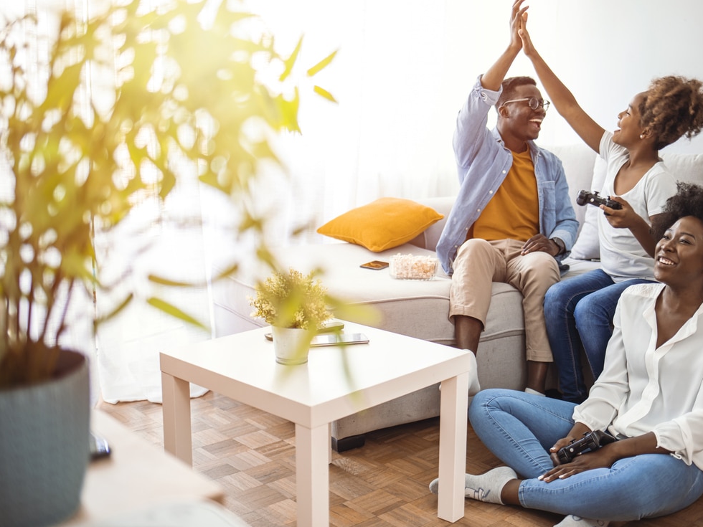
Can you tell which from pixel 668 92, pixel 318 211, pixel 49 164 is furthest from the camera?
pixel 318 211

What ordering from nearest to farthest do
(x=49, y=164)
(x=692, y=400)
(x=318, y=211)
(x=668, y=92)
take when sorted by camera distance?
1. (x=49, y=164)
2. (x=692, y=400)
3. (x=668, y=92)
4. (x=318, y=211)

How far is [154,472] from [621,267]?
6.63ft

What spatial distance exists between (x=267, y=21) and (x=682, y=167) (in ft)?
5.65

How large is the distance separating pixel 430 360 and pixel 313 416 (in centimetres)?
41

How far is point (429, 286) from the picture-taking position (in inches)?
93.4

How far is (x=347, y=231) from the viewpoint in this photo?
2990 millimetres

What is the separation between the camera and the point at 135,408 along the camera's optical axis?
2633 mm

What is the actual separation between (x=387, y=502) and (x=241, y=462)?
1.53ft

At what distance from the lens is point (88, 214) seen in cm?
50

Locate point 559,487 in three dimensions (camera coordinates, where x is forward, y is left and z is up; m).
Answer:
(1.67, -0.48, -0.52)

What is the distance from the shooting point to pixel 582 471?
5.54 ft

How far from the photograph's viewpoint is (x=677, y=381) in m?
1.76

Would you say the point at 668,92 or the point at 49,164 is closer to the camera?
the point at 49,164

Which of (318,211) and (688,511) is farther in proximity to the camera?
(318,211)

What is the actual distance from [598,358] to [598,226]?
595 mm

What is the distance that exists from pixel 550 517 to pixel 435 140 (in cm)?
240

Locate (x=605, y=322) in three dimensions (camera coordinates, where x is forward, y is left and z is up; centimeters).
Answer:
(220, -77, -18)

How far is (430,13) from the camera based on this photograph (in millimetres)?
3647

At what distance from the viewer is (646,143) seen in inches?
95.5

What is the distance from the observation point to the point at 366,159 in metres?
3.50

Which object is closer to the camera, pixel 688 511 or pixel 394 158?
pixel 688 511

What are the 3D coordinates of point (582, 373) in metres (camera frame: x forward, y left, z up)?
(2.36, -0.75, -0.36)
